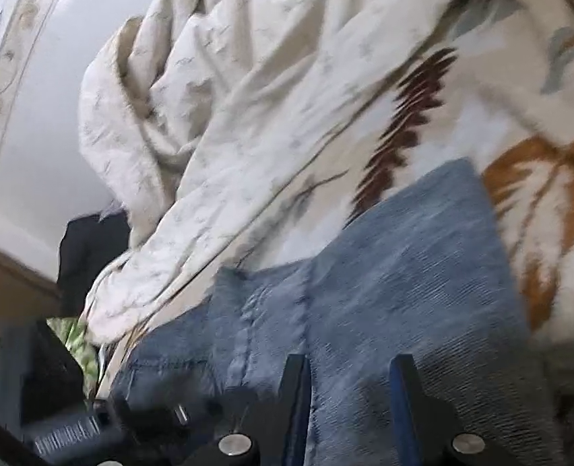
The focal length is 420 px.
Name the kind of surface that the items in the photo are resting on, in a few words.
a patterned fabric surface
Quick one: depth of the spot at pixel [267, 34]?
45.0 cm
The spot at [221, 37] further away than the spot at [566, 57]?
yes
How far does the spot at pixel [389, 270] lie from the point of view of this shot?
18.9 cm
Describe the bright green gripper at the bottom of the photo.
The gripper at the bottom of the photo is black, not bright green.
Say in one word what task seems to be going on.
folding
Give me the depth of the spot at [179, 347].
35.0 cm
